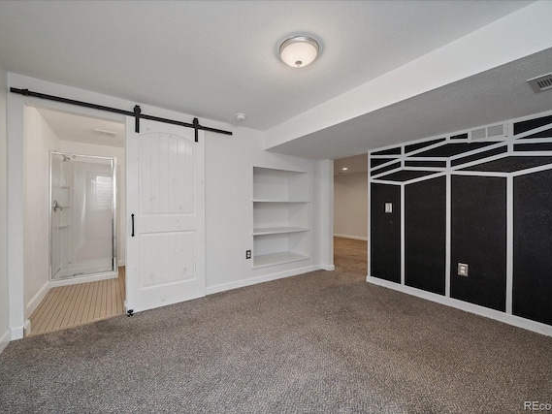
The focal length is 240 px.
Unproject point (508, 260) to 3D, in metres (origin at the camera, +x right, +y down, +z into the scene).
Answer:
(2.36, 0.54, 2.42)

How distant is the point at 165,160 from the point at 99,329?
6.00ft

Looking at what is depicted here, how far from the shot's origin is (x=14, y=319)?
6.84ft

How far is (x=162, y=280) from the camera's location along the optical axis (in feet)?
9.17

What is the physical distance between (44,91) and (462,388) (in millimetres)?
4054

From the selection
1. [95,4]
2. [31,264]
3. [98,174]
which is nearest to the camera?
[95,4]

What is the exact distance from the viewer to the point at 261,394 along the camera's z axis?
1483mm

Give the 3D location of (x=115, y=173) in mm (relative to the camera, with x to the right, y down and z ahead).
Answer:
(-2796, -594, 4189)

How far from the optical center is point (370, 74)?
2.01 meters

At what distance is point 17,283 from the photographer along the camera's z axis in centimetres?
211

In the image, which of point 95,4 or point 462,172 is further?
point 462,172

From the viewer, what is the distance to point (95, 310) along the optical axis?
272 centimetres

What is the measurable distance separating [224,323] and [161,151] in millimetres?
2025

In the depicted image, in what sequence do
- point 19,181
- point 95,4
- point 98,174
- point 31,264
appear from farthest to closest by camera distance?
point 98,174 > point 31,264 > point 19,181 > point 95,4

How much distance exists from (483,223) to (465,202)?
289 millimetres

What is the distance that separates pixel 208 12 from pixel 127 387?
2369 mm

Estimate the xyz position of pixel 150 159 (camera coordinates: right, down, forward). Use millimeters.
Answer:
(-1427, -542, 2733)

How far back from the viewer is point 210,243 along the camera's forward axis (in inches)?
125

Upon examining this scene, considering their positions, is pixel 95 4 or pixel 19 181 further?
pixel 19 181

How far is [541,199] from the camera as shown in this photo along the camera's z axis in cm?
224

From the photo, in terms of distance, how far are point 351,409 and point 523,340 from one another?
1853 millimetres

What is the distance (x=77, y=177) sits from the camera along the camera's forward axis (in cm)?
407

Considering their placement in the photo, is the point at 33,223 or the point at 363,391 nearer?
the point at 363,391
